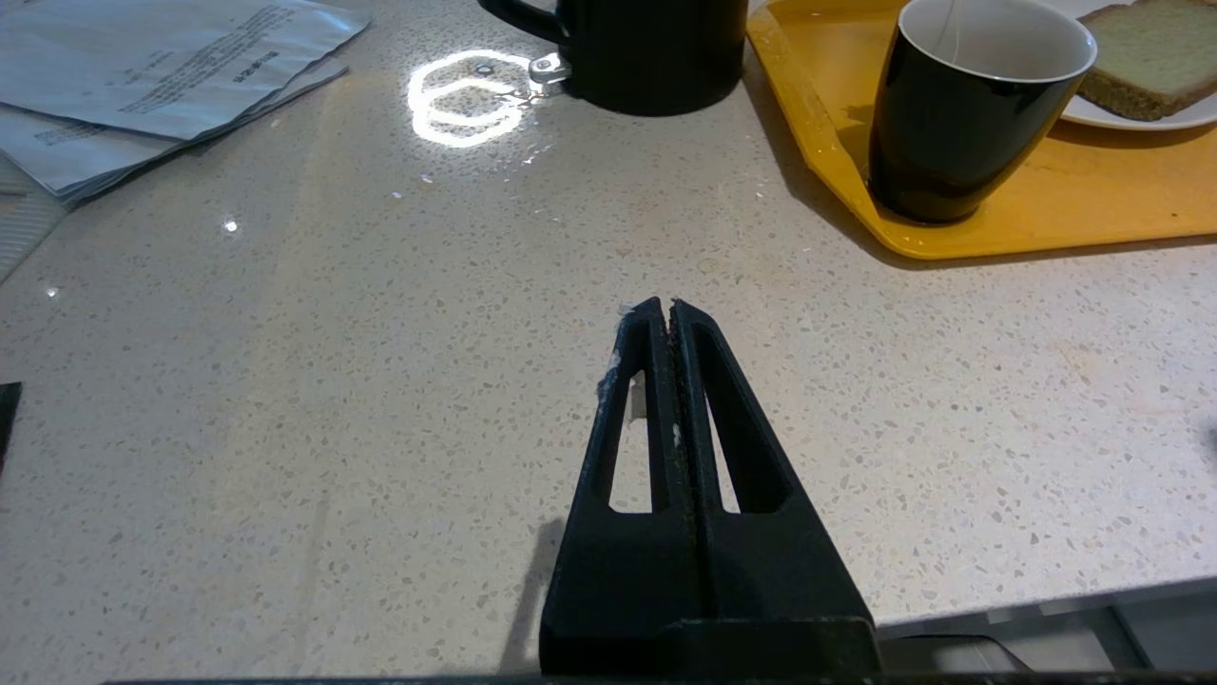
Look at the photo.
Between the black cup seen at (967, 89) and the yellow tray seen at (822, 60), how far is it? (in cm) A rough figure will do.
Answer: approx. 21cm
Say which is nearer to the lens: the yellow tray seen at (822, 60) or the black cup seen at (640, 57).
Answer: the black cup
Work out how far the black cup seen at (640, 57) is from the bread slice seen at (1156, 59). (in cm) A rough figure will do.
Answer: approx. 35cm
